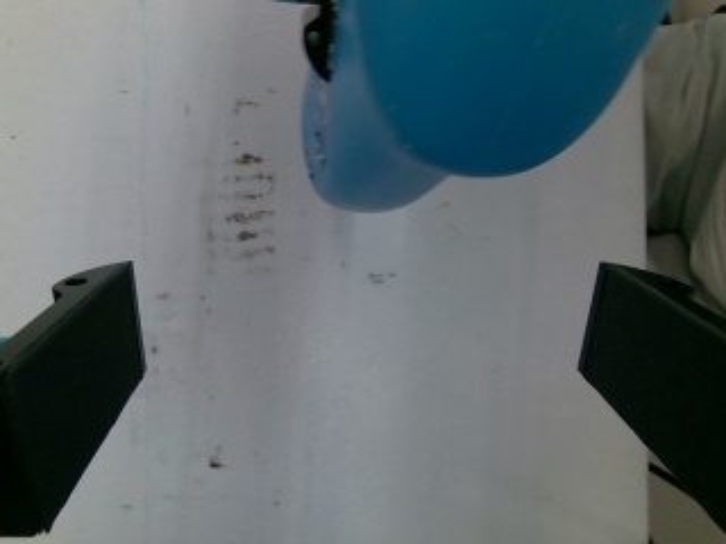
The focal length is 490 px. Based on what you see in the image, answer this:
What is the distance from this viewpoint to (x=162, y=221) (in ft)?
0.915

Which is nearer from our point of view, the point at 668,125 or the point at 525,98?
the point at 525,98

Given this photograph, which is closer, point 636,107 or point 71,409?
point 71,409

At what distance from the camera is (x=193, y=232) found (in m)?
0.281

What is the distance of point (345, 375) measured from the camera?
28.9 cm

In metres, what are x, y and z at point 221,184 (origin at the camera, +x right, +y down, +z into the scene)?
(-0.084, -0.052, 0.283)

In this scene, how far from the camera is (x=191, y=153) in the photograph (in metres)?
0.282

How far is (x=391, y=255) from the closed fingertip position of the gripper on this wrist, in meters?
0.182

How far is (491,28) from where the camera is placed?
2.64 inches

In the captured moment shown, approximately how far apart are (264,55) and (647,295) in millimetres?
262

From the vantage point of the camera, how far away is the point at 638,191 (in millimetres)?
311

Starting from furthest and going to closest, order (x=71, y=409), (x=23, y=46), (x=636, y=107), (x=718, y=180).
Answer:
(x=718, y=180)
(x=636, y=107)
(x=23, y=46)
(x=71, y=409)

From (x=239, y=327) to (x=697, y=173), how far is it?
410mm

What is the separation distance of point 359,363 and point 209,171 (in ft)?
0.472

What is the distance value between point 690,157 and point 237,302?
15.90 inches

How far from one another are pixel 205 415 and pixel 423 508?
0.139 metres

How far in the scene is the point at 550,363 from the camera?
30.2cm

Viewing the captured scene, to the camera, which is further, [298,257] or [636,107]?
[636,107]

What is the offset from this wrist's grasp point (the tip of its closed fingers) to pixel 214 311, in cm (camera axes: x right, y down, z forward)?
(-8.7, 1.7, 16.8)

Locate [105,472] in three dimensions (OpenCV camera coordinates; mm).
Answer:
(-150, 117, 271)

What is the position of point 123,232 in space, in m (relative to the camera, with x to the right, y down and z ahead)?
(-0.141, -0.023, 0.276)

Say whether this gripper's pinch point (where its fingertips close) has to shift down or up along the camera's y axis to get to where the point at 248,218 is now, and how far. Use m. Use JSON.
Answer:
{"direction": "up", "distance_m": 0.038}

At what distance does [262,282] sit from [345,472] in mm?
122

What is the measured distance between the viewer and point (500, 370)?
11.76 inches

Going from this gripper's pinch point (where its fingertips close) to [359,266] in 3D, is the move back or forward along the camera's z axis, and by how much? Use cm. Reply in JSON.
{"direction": "forward", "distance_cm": 17.8}

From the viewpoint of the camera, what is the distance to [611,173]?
309 millimetres

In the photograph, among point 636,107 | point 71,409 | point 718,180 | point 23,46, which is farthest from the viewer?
point 718,180
